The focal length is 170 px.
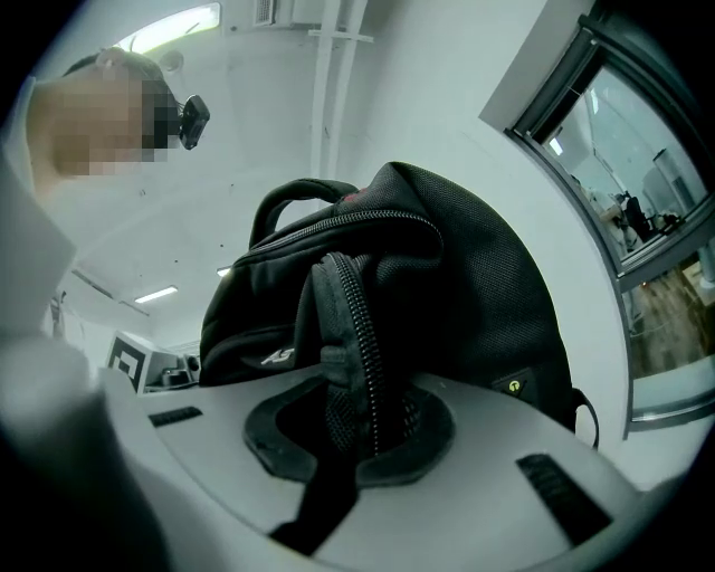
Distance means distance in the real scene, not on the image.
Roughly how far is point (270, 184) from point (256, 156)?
1.480 feet

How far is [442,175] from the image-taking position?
0.75m

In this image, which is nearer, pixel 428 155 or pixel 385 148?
pixel 428 155

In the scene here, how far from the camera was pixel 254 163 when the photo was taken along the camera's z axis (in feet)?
5.24

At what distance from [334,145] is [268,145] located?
884 millimetres

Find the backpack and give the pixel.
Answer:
(352, 358)

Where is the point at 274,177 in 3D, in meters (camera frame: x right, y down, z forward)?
(-1.101, -1.396, 1.872)

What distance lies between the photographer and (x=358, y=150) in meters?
1.49

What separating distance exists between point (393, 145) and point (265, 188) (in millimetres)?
1837

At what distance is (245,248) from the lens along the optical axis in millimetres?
2870

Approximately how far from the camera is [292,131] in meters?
1.42

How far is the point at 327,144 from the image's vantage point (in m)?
1.31

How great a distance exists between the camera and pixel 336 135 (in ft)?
3.93

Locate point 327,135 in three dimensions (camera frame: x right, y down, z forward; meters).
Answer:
(-0.280, -1.373, 1.263)

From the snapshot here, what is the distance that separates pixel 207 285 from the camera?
328.3 centimetres

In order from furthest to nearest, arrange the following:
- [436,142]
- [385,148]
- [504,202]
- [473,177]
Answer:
[385,148] → [436,142] → [473,177] → [504,202]

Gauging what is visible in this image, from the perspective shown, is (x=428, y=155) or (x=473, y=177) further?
(x=428, y=155)

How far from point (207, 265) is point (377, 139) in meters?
3.70
